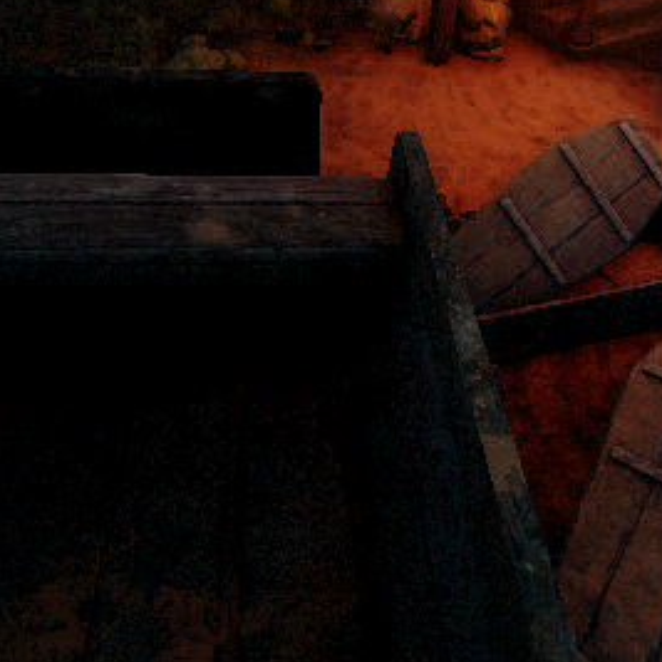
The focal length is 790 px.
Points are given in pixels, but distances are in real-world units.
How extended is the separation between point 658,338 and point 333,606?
2.75 meters

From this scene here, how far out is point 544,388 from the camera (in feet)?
12.3

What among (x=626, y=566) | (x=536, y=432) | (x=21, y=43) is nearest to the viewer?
(x=626, y=566)

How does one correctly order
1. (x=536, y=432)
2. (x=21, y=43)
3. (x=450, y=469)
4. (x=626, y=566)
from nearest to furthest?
(x=450, y=469), (x=626, y=566), (x=536, y=432), (x=21, y=43)

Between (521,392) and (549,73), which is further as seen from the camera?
(549,73)

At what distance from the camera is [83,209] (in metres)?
2.08

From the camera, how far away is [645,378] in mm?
3288

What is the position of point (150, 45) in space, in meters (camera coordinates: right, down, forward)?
(-1.34, -2.15, 5.84)

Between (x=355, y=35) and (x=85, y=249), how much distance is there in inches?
213

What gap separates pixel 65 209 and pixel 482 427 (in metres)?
1.24

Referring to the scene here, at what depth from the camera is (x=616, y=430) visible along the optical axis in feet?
10.1

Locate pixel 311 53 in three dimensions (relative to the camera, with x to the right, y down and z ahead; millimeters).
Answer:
(-154, -2330, 6409)

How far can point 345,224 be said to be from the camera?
208cm

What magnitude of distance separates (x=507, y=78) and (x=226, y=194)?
15.6 ft

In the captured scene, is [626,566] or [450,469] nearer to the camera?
[450,469]

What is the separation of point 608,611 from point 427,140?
3.67m

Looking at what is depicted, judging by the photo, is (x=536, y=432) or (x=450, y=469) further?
(x=536, y=432)

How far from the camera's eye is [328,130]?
5.52 m

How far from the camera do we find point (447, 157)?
208 inches

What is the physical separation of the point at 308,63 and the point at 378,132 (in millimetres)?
1213

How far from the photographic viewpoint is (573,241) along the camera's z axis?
4.12m

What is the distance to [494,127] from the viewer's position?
564 centimetres

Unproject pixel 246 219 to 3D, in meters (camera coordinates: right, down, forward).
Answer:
(-0.21, -0.30, 2.07)
